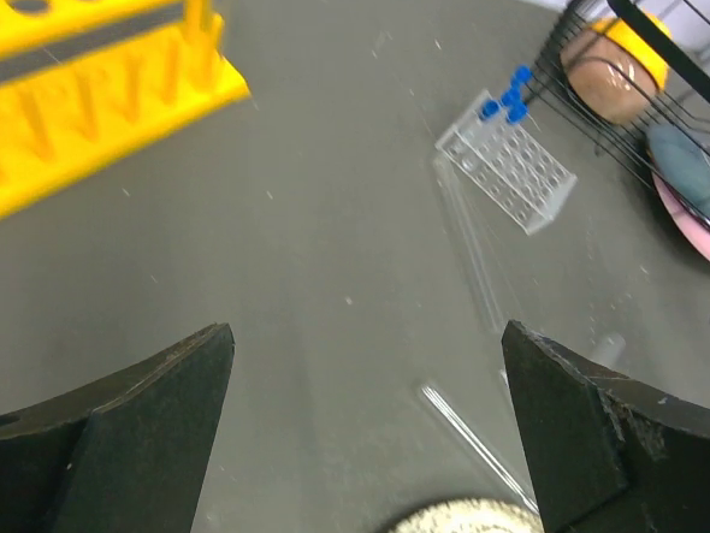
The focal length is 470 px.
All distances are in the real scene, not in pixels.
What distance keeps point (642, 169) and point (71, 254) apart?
24.99 inches

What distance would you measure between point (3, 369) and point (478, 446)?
330 millimetres

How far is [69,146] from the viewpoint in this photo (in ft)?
1.049

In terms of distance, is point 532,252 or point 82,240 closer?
point 82,240

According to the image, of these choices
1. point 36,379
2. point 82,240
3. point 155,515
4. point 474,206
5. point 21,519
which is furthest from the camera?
point 474,206

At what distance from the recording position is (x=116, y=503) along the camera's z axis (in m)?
0.083

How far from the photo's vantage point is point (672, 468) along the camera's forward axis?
0.064 m

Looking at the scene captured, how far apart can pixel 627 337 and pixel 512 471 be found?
0.691 feet

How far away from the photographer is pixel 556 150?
54.5cm

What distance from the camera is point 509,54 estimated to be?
579 mm

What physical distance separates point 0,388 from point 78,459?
258mm

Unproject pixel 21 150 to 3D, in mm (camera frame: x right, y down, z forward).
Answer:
(-217, -75, 307)

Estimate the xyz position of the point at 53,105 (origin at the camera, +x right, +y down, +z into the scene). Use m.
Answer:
(-0.206, -0.110, 0.322)

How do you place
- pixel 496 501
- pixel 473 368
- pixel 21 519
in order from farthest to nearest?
pixel 473 368 → pixel 496 501 → pixel 21 519

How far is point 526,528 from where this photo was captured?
1.151ft

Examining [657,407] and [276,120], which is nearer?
[657,407]

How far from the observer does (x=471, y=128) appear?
18.07 inches

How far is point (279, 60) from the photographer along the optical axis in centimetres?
43.6

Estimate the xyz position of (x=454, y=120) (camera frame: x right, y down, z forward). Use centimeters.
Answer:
(10.5, -15.4, 49.7)

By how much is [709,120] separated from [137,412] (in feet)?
2.945

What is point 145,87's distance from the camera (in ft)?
1.164

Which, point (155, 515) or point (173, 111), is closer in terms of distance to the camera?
point (155, 515)

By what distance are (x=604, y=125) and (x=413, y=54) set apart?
271 mm
